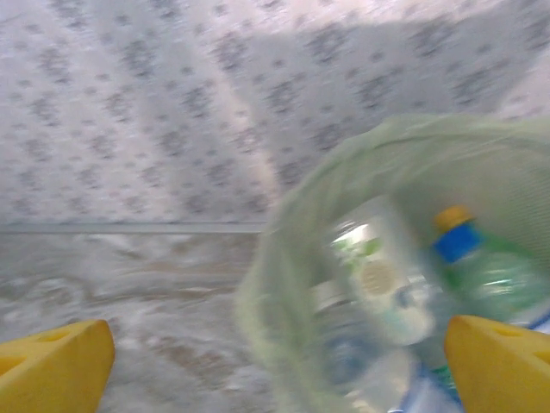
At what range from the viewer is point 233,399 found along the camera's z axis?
40.6 cm

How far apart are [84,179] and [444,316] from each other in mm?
586

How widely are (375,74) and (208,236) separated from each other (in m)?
0.37

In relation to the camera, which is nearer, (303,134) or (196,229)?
(303,134)

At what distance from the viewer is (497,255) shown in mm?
231

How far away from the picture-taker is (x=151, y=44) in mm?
402

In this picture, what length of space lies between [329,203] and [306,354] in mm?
118

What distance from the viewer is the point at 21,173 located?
0.58m

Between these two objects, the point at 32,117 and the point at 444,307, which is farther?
the point at 32,117

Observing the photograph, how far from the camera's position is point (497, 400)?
0.07 metres

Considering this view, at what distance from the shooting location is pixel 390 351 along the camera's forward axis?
201mm

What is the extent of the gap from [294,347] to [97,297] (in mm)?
468

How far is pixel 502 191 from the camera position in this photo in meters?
0.28

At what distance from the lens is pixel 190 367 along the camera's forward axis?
43.8 centimetres

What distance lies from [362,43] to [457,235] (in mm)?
248

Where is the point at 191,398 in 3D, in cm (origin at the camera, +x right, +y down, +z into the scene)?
(-10.3, 23.7, 41.2)

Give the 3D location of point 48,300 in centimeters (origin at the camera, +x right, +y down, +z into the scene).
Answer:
(-36.3, 15.1, 53.5)

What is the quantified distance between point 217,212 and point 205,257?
9.1 centimetres

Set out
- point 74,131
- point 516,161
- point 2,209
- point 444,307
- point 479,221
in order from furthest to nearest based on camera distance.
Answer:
point 2,209
point 74,131
point 479,221
point 516,161
point 444,307

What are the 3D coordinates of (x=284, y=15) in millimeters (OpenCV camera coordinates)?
(11, -209, 366)

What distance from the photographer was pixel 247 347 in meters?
0.45

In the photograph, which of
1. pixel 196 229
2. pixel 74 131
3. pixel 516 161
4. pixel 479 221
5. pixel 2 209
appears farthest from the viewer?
pixel 2 209

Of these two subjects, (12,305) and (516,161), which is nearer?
(516,161)
